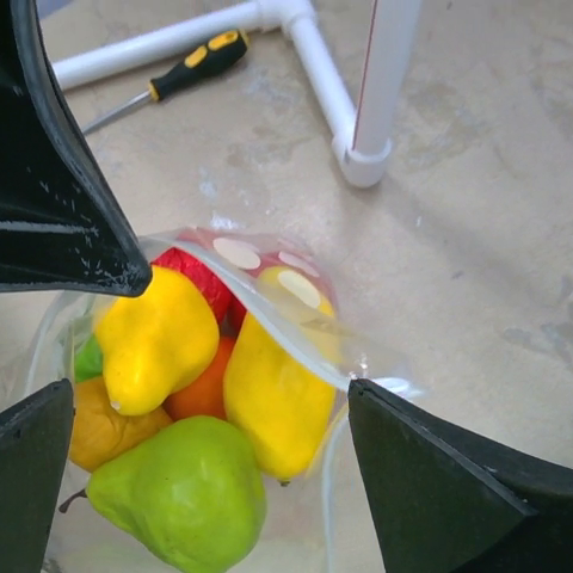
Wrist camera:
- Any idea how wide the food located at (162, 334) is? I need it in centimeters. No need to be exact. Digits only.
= 7
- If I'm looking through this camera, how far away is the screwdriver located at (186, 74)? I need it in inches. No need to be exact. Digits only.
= 19
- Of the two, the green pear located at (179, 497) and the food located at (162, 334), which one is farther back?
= food
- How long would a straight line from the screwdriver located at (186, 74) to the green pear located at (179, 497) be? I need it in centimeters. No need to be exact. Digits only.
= 38
